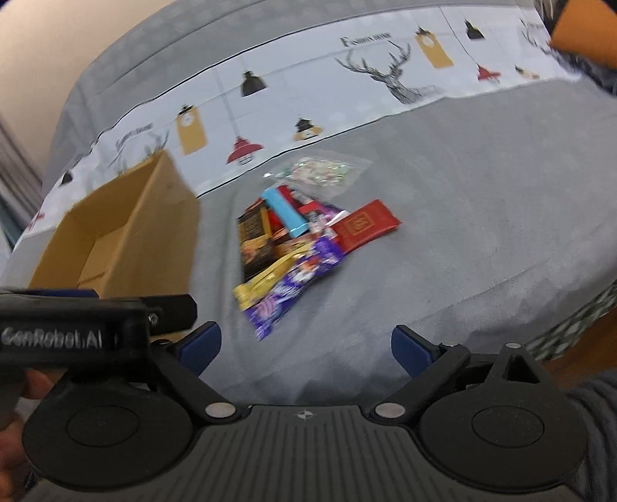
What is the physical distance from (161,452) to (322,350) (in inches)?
8.91

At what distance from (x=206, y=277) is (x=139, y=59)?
0.641 m

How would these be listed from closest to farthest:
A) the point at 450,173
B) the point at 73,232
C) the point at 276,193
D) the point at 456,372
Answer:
1. the point at 456,372
2. the point at 450,173
3. the point at 276,193
4. the point at 73,232

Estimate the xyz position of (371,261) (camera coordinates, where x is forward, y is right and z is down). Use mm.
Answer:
(303, 69, 0)

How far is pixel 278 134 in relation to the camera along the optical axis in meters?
0.555

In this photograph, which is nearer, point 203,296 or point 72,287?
point 203,296

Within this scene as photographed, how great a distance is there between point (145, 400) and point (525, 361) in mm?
111

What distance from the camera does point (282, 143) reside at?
1.794 feet

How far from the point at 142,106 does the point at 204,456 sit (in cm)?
77.2

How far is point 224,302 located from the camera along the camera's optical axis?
0.332 metres

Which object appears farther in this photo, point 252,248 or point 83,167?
point 83,167

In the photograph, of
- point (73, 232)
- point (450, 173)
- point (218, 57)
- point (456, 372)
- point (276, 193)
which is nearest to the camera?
point (456, 372)

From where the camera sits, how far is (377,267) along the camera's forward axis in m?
0.296

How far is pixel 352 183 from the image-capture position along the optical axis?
0.401 m

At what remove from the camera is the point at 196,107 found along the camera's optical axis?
561 millimetres

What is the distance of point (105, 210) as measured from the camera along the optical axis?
1.578 ft

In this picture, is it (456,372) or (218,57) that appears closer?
(456,372)

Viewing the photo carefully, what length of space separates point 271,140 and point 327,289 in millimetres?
393

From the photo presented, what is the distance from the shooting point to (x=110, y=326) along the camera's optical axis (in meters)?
0.079

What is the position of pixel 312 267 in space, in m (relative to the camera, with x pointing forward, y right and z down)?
(0.289, 0.005, 0.006)

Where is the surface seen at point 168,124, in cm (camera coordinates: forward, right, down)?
(56.6, -32.6, -32.3)

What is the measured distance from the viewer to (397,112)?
50.0cm

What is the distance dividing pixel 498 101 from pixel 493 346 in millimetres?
510
